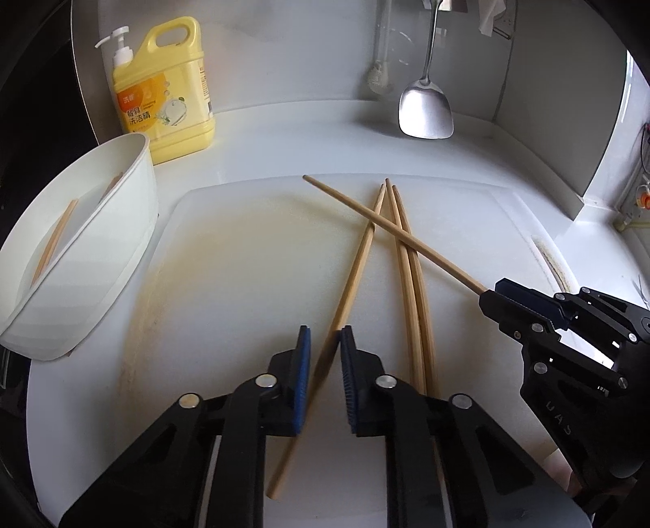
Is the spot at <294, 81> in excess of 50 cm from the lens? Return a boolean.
False
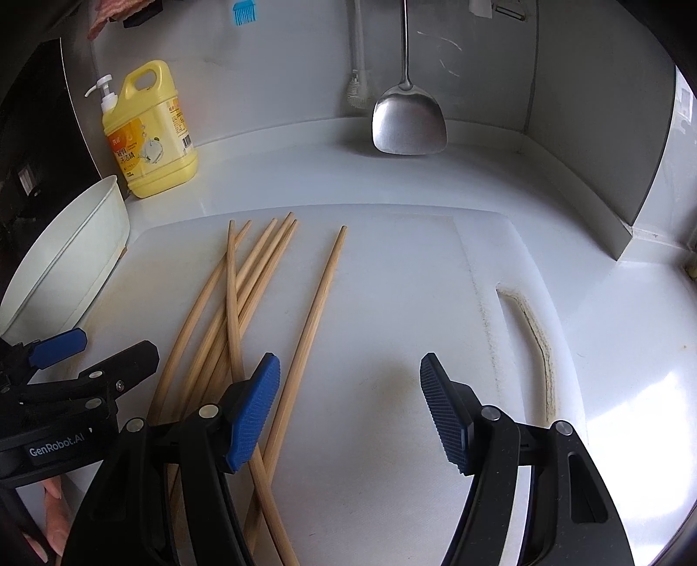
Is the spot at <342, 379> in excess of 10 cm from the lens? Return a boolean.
True
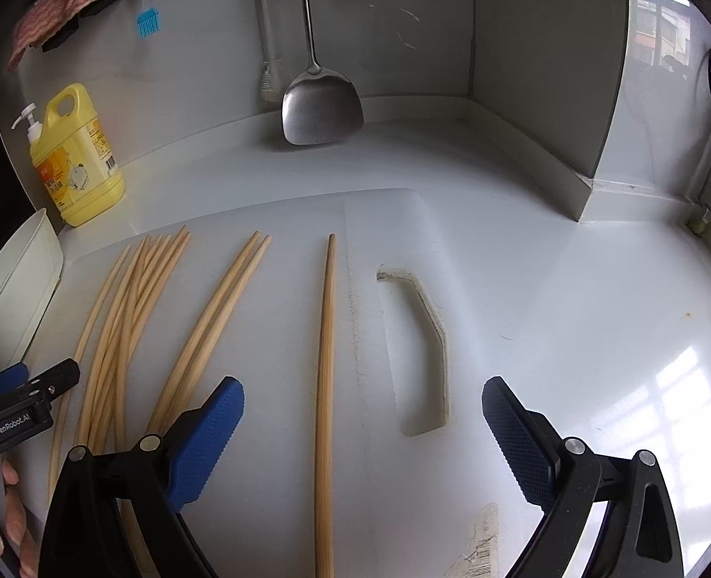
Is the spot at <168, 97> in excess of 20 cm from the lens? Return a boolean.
True
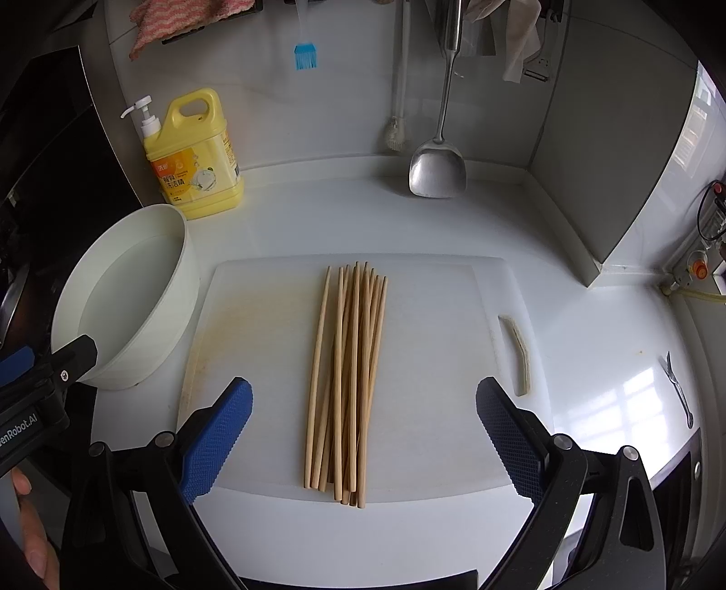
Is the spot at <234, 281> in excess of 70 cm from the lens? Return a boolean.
False
